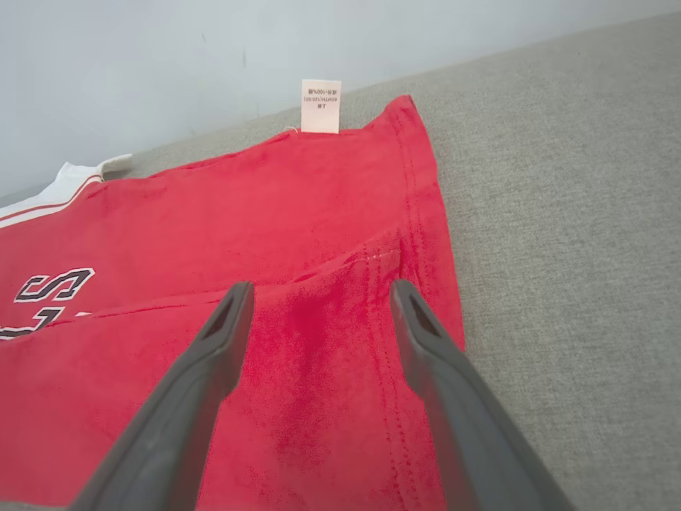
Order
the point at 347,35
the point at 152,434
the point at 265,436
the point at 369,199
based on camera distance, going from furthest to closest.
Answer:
the point at 347,35 → the point at 369,199 → the point at 265,436 → the point at 152,434

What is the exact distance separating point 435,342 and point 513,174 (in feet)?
0.460

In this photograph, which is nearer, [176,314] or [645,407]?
[645,407]

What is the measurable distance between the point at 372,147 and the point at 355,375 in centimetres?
14.6

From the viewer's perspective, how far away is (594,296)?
5.40 inches

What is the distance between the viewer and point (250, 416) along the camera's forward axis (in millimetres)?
140

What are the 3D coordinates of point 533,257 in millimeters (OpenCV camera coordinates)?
(85, 1, 154)

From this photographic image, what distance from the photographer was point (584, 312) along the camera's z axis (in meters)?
0.134

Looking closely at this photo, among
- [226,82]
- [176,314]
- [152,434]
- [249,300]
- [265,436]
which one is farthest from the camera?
[226,82]

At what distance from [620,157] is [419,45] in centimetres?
30.5

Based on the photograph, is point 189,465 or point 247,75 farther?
point 247,75

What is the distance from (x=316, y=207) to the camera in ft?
0.690

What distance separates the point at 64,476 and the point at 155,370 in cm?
6.1

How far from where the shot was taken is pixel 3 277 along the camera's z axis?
0.865 feet

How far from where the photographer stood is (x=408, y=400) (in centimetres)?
13.1

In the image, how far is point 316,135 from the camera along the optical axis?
24.0cm

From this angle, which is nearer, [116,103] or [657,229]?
[657,229]

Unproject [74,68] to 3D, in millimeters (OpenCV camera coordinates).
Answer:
(-330, -233, 432)

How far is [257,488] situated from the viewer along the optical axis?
0.126 meters

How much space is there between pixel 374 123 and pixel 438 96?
0.056 meters

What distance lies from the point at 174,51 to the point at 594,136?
17.37 inches

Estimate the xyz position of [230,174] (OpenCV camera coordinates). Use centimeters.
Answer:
(-7.8, -5.7, 25.1)

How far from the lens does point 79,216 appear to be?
0.889 feet
